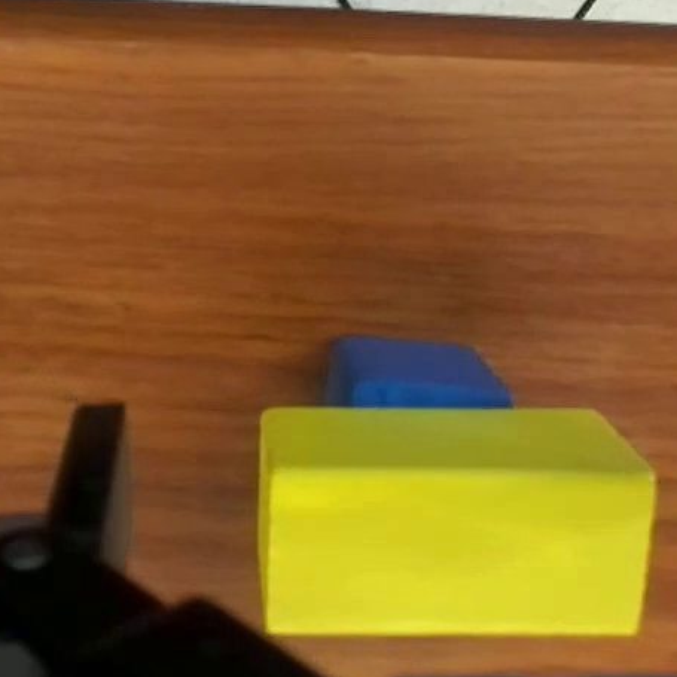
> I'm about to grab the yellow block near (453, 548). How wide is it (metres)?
0.034
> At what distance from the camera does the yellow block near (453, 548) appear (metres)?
0.156
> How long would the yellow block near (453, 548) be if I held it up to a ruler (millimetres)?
56
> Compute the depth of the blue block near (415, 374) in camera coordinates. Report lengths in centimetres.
20.4
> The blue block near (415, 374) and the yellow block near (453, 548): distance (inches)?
2.1
